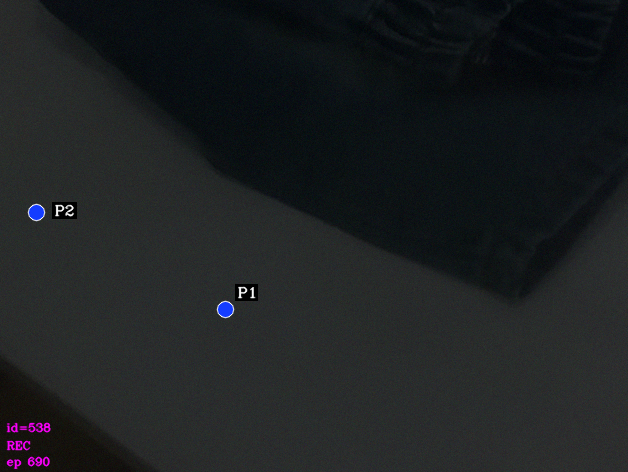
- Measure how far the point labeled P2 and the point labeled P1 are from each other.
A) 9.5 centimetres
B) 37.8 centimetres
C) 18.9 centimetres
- A
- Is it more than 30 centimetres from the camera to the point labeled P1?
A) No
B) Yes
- B
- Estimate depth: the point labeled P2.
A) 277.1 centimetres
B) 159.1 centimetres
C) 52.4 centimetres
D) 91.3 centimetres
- C
